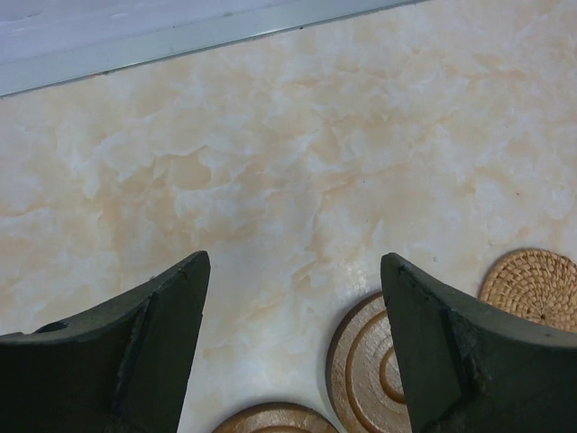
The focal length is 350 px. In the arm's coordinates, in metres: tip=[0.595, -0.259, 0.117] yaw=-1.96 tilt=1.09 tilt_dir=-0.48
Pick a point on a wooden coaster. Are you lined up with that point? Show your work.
Wooden coaster: pixel (363, 378)
Going straight down, the gripper lands at: (275, 273)
Offset right in the image ≈ 0.058 m
Offset up in the image ≈ -0.067 m
Image right, in the arm's axes = (cos(yaw), sin(yaw)) = (cos(-1.96), sin(-1.96)) = (-0.379, -0.925)
Image up, in the arm's axes = (-sin(yaw), cos(yaw)) = (0.925, -0.379)
Move = offset right · image right + offset up · image up = 0.058 · (-0.379, -0.925) + (-0.067) · (0.925, -0.379) = (-0.084, -0.028) m
Goal = tip + move = (0.595, -0.259) + (-0.084, -0.028) = (0.511, -0.287) m
Length of the move = √((-0.084)² + (-0.028)²) = 0.089 m
Lined up (within 0.02 m)? 0.089 ≥ 0.02, so no
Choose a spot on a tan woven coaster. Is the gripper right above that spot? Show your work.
Tan woven coaster: pixel (532, 283)
Going straight down, the gripper lands at: (275, 273)
Offset right in the image ≈ 0.196 m
Offset up in the image ≈ -0.006 m
Image right, in the arm's axes = (cos(yaw), sin(yaw)) = (cos(-1.96), sin(-1.96)) = (-0.379, -0.925)
Image up, in the arm's axes = (-sin(yaw), cos(yaw)) = (0.925, -0.379)
Move = offset right · image right + offset up · image up = 0.196 · (-0.379, -0.925) + (-0.006) · (0.925, -0.379) = (-0.080, -0.179) m
Goal = tip + move = (0.595, -0.259) + (-0.080, -0.179) = (0.515, -0.438) m
Length of the move = √((-0.080)² + (-0.179)²) = 0.196 m
Lined up (within 0.02 m)? 0.196 ≥ 0.02, so no
